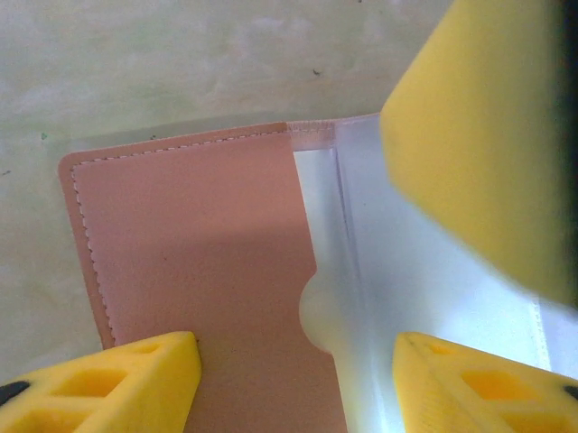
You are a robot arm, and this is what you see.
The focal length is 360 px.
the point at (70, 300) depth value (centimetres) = 9.3
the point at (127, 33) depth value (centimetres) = 10.2
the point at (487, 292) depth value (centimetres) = 11.2
